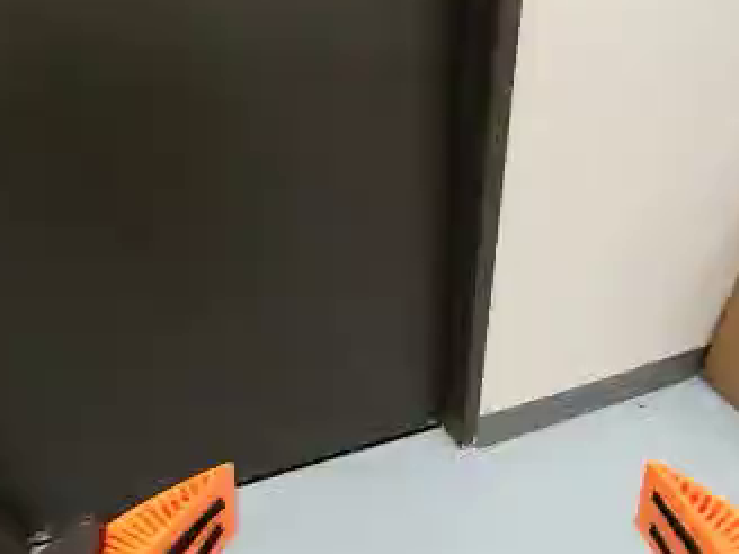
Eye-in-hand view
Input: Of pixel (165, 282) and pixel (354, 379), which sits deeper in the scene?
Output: Pixel (354, 379) is farther.
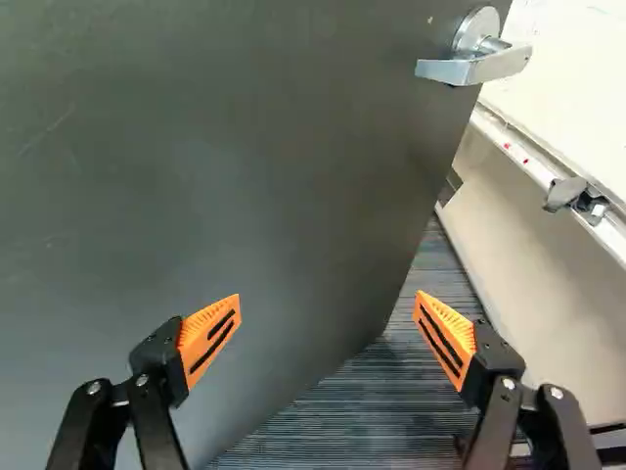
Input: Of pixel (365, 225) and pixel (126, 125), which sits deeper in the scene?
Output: Pixel (365, 225) is farther.
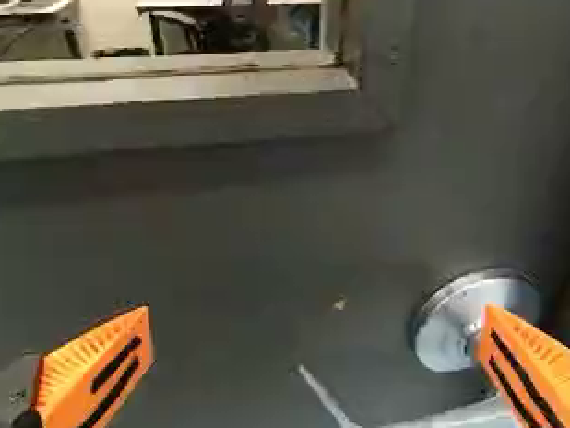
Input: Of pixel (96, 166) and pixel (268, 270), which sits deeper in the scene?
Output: Pixel (268, 270) is farther.
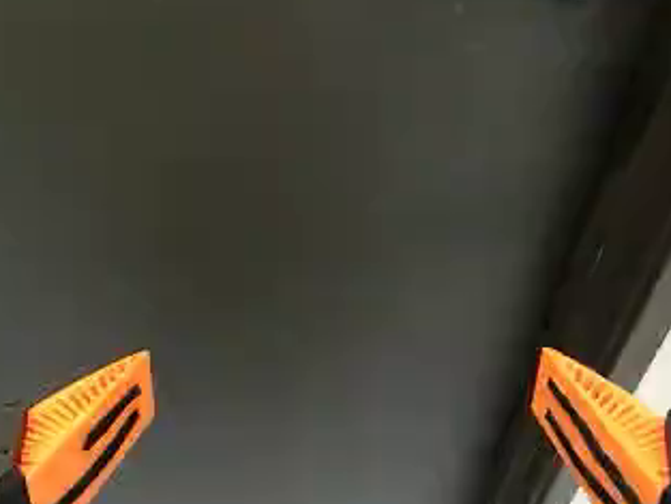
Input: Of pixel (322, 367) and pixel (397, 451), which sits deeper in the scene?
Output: Pixel (397, 451) is farther.
